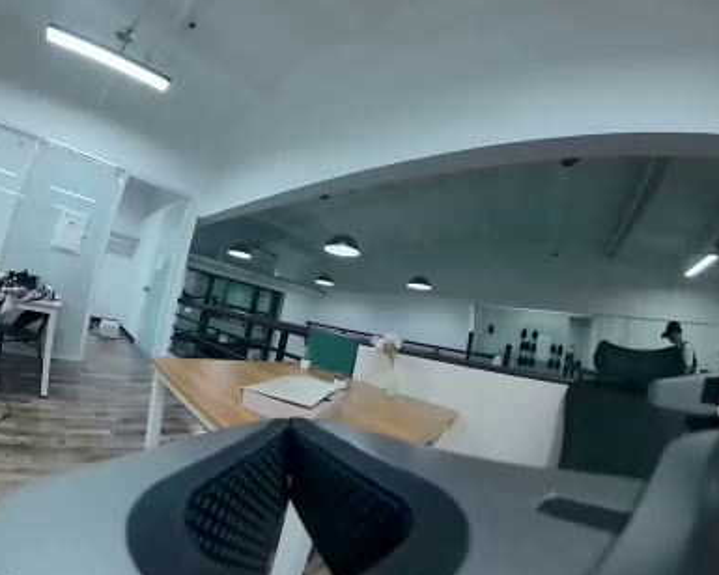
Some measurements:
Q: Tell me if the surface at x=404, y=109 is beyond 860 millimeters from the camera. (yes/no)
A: Yes.
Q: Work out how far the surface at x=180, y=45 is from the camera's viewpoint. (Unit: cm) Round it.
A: Around 197 centimeters.
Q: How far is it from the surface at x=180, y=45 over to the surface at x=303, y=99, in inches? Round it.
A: Around 58 inches.
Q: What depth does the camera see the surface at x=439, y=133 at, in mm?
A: Around 1669 millimeters.
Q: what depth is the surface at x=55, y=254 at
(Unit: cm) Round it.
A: Around 189 centimeters.
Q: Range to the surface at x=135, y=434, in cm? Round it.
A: Around 141 centimeters.
